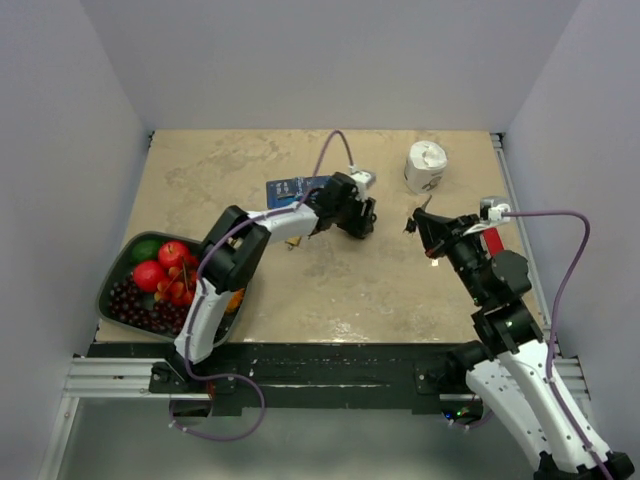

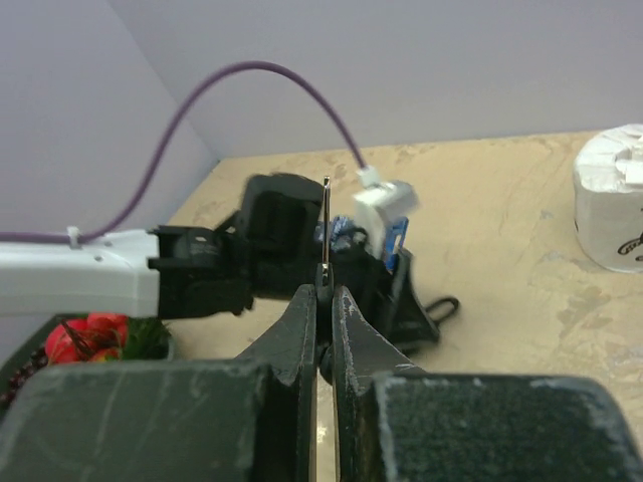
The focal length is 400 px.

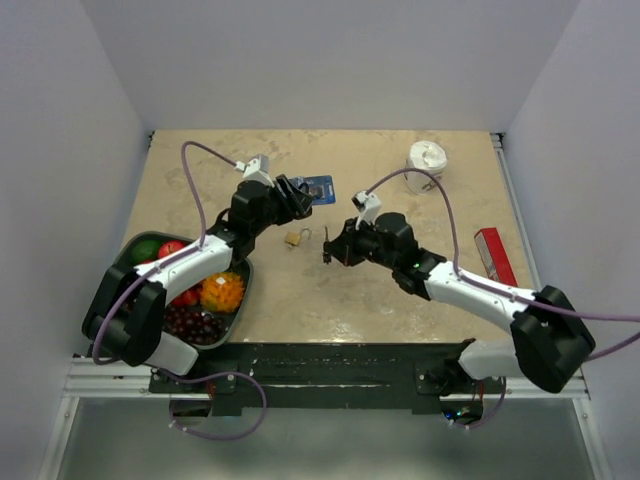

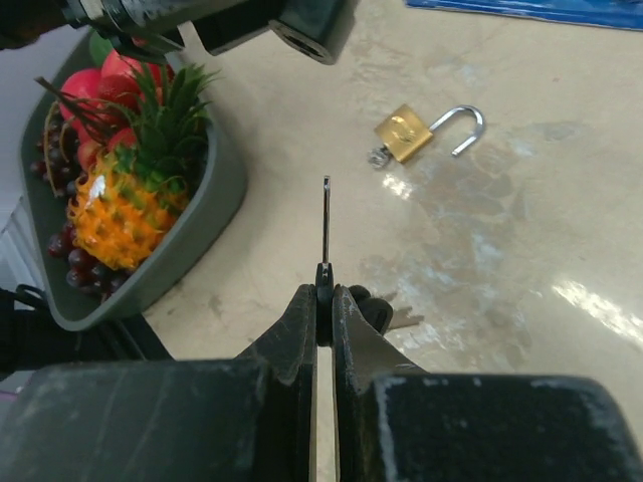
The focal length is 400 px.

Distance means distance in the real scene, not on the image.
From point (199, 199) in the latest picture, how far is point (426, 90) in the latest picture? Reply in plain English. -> The estimated distance from point (426, 90) in the latest picture to point (199, 199) in the latest picture is 19.8 cm.
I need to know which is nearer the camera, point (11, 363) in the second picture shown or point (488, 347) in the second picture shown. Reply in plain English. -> Depth-wise, of point (11, 363) in the second picture shown and point (488, 347) in the second picture shown, the nearer is point (488, 347) in the second picture shown.
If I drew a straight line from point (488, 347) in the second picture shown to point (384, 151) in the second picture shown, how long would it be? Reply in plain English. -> Going straight from point (488, 347) in the second picture shown to point (384, 151) in the second picture shown covers 44.7 cm.
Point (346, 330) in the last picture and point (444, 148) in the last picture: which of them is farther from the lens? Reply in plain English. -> Of point (346, 330) in the last picture and point (444, 148) in the last picture, the camera is farther from point (444, 148) in the last picture.
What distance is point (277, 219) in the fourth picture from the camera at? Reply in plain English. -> Measured from the camera, point (277, 219) in the fourth picture is 35.2 cm away.
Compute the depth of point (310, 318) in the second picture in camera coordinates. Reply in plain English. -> Along the camera's viewing axis, point (310, 318) in the second picture is 10.8 cm out.
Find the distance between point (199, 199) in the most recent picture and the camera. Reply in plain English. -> The z-distance from the camera to point (199, 199) in the most recent picture is 31.4 cm.
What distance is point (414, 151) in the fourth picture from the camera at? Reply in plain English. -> Point (414, 151) in the fourth picture lies at roughly 29.4 cm from the camera.
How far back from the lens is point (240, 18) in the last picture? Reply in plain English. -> The range from the camera to point (240, 18) in the last picture is 17.1 cm.
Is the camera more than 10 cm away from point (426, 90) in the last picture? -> yes
